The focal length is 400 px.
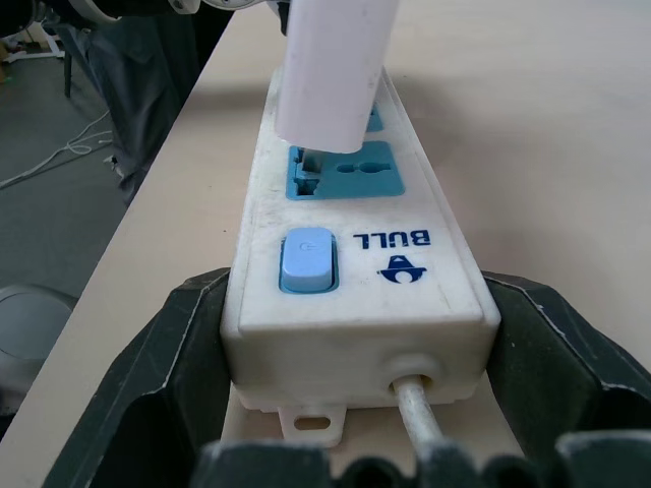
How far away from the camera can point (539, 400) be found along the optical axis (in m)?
0.07

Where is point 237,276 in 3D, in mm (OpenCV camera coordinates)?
(-18, 7, 86)

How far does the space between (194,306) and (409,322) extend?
3.9 cm

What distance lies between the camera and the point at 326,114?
0.09 m

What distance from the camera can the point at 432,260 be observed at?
0.09m

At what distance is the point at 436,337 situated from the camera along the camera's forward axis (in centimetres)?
7.6

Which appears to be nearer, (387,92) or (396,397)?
(396,397)

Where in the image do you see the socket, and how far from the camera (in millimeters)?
(346,171), 117 millimeters

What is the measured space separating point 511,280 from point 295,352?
0.152 feet

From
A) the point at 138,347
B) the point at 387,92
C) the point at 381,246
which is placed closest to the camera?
the point at 138,347

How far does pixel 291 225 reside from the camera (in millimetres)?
97

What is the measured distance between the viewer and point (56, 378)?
4.69 inches

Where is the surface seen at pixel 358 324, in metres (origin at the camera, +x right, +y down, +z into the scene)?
(0.007, 0.015, 0.075)

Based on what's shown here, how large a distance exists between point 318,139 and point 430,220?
0.108 feet

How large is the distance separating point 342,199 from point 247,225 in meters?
0.03

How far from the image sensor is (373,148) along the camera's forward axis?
0.12 metres

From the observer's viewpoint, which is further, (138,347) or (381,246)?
(381,246)

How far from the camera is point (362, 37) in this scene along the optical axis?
7.8cm

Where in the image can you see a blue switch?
[308, 259]

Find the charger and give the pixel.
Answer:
(332,72)
